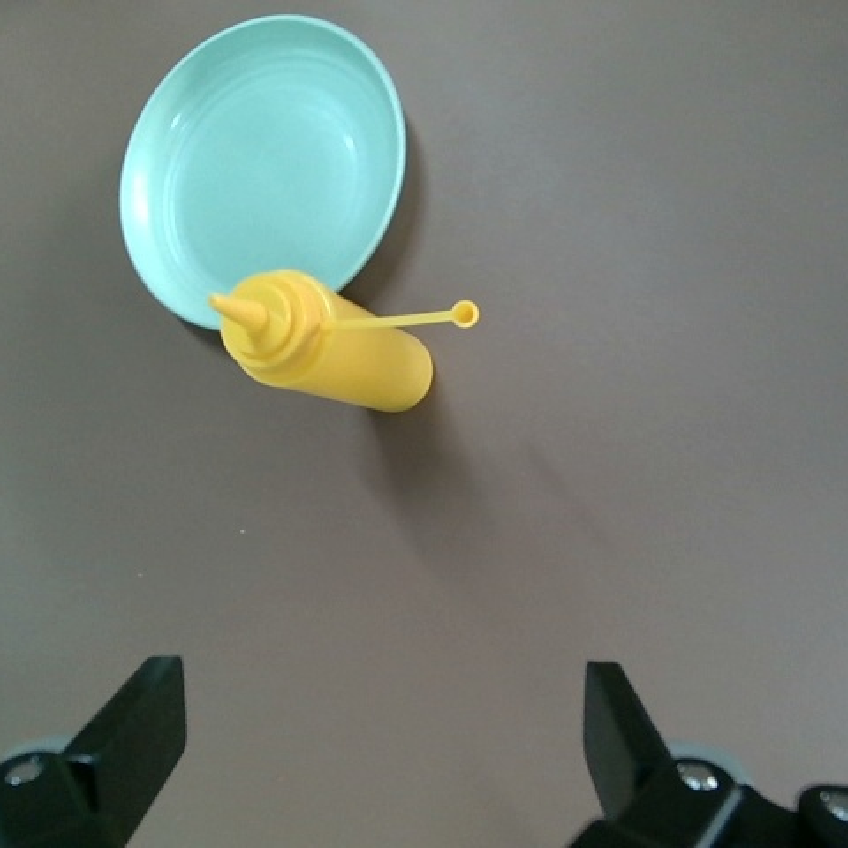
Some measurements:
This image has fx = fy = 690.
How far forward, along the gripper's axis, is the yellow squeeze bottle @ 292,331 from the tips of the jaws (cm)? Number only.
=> 10.7
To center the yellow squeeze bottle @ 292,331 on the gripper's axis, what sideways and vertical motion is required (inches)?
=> 1.7 left; 3.3 up
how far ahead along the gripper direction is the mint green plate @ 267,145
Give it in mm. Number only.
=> 304
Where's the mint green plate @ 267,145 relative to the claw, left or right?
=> left
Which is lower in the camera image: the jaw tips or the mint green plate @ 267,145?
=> the jaw tips
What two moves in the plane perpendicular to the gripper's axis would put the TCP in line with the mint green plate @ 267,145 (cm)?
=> 9.5 left; 20.8 up
